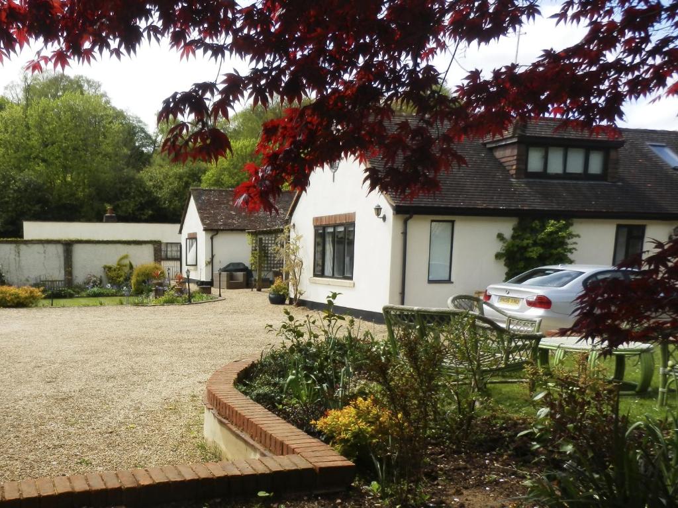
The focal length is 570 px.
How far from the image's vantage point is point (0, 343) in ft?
34.4

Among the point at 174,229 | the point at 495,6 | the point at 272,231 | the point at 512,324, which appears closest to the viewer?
the point at 495,6

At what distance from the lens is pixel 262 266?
24.4 metres

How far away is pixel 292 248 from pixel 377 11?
15034 mm

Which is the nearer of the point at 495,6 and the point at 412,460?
the point at 412,460

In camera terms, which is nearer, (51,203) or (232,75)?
(232,75)

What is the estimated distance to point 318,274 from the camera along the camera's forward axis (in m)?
17.7

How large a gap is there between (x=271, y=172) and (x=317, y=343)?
2348 mm

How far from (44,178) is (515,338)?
4941 cm

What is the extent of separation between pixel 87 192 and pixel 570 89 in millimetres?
49589

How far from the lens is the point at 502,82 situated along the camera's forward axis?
171 inches

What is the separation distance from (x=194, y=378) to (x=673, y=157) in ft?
59.8

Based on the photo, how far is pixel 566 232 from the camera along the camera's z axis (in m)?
14.4

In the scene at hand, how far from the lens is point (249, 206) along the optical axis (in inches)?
157

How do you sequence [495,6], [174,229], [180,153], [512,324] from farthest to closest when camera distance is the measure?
[174,229] → [512,324] → [495,6] → [180,153]

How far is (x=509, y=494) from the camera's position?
320 cm

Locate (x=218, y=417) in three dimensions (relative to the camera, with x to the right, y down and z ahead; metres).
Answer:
(-1.02, 1.38, 4.77)

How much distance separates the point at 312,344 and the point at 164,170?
48.0 m

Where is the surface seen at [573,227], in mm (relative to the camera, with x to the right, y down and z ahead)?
(6140, -701, 14836)

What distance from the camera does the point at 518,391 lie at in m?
6.07

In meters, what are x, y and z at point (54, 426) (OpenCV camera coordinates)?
(-2.83, 1.71, 5.64)

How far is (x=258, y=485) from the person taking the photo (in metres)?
3.16

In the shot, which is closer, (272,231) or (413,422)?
(413,422)
